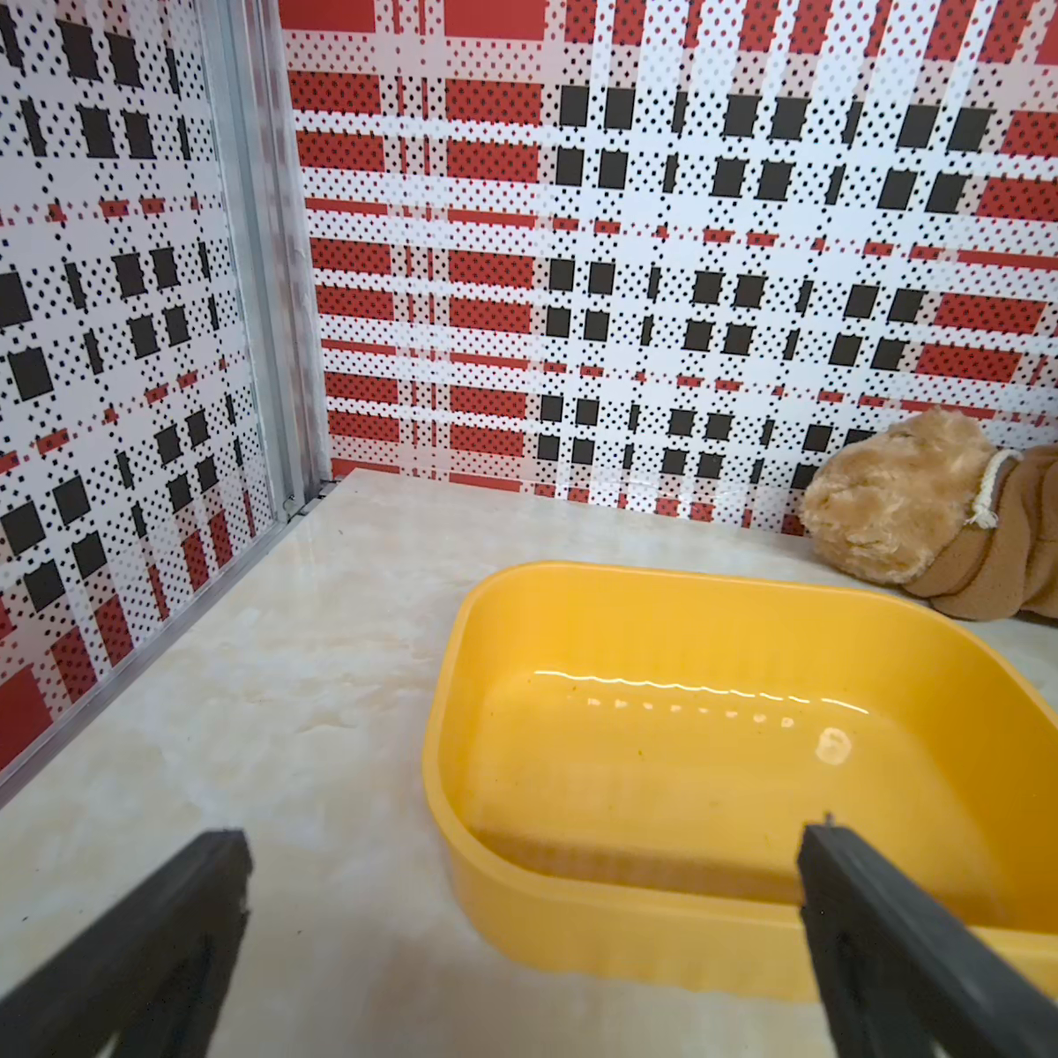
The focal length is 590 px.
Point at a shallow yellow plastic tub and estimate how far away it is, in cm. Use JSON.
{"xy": [661, 718], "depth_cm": 31.2}
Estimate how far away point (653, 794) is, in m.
0.273
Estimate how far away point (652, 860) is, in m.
0.245
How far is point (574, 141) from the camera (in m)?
0.409
